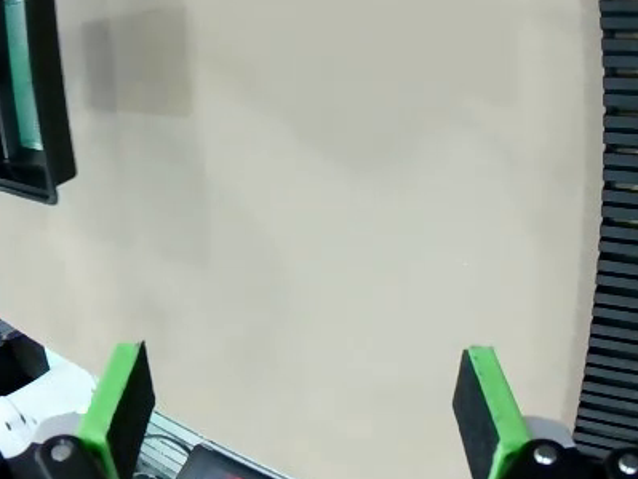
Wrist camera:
<question>What is the distance between the camera and the surface at x=309, y=245? Report lengths in cm.</question>
<answer>36.0cm</answer>
<question>Distance of the surface at x=491, y=288 from the lens? Report lengths in cm.</question>
<answer>29.5cm</answer>
<question>how far away is the surface at x=590, y=200 from the surface at x=554, y=304
Report lengths in cm.</question>
<answer>5.8cm</answer>
<question>How far from the camera would you say the surface at x=58, y=96 is? Report lengths in cm.</question>
<answer>34.9cm</answer>
<question>Along the viewing direction, how far away is the surface at x=333, y=419? Report lengths in cm.</question>
<answer>39.8cm</answer>
<question>How far off is the surface at x=309, y=245 from the surface at x=58, y=96? Report lengths in cm.</question>
<answer>19.6cm</answer>
